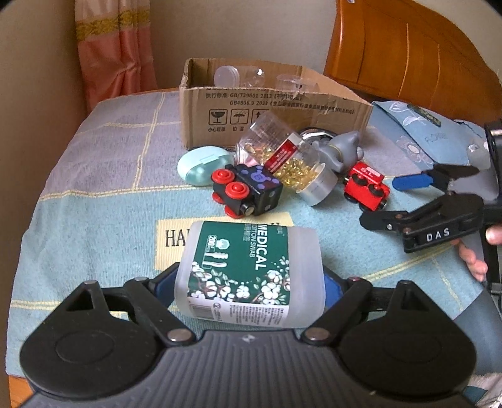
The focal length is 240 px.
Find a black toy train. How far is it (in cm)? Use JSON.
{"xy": [247, 191], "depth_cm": 19.3}
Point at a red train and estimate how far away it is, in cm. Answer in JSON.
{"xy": [365, 187], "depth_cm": 21.9}
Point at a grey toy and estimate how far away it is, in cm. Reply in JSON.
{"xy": [341, 150], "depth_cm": 24.2}
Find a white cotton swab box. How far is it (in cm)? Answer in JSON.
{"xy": [247, 273], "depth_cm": 12.0}
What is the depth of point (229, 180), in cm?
20.1
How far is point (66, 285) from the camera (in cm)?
13.7
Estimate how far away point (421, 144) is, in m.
0.629
